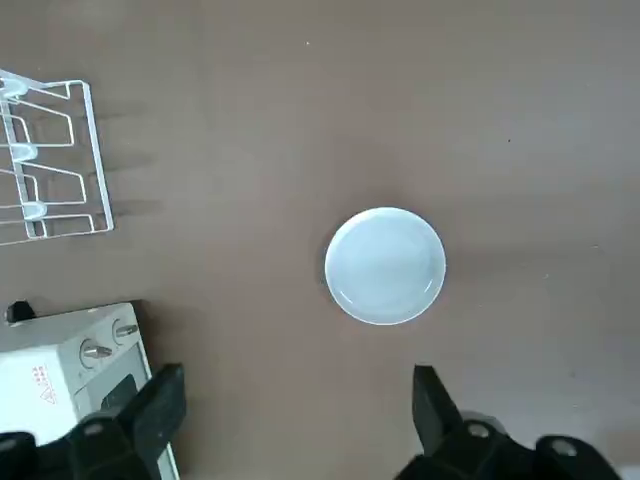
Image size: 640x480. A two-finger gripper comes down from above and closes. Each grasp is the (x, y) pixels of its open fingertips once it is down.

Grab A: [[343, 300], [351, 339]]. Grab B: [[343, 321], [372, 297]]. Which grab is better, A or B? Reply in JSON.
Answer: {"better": "B", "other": "finger_hits_object"}

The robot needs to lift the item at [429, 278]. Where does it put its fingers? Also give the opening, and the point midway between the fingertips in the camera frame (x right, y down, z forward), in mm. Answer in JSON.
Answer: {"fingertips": [[314, 251], [359, 251]], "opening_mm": 71, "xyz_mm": [25, 9, 613]}

